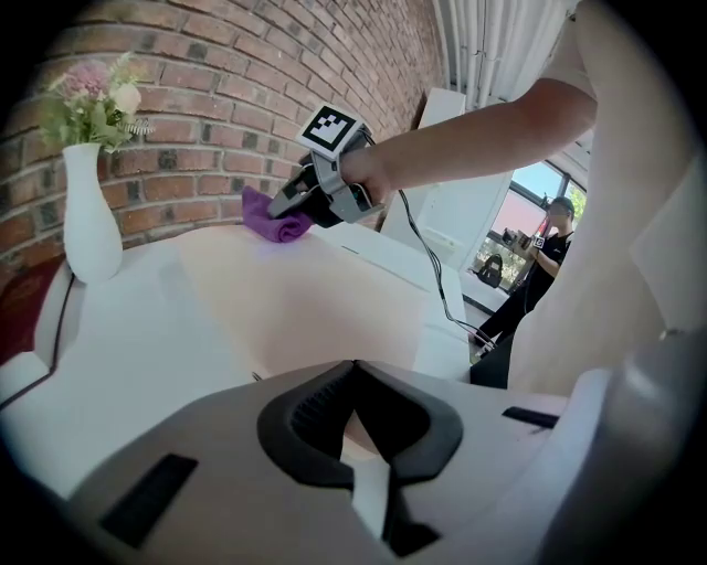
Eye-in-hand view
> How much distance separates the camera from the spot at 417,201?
approximately 47.1 inches
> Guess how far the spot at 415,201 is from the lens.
approximately 47.3 inches
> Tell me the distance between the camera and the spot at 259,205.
approximately 9.8 inches
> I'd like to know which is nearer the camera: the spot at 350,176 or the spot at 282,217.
the spot at 350,176
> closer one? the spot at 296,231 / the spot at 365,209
the spot at 365,209
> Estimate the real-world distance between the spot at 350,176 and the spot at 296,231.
approximately 4.7 inches
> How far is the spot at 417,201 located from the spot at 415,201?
approximately 0.4 inches
